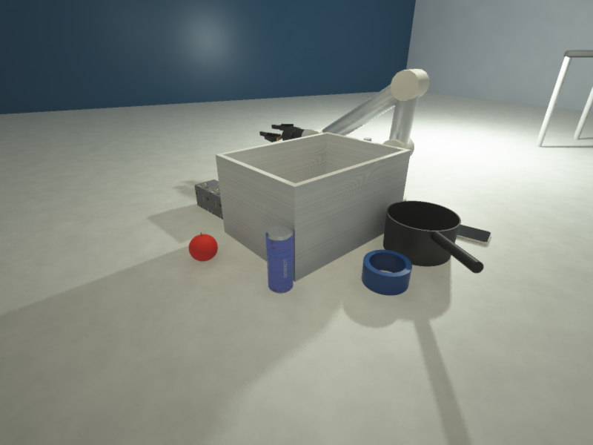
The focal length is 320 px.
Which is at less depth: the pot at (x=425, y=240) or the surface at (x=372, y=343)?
the surface at (x=372, y=343)

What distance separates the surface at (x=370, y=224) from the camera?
32.6 in

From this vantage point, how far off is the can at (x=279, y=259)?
24.6 in

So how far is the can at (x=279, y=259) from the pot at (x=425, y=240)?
13.2 in

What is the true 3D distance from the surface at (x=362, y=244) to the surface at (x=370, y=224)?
2.2 in

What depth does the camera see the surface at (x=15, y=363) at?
20.3 in

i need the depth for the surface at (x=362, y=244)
32.9 in

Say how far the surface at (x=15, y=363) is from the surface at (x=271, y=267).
17.3 in

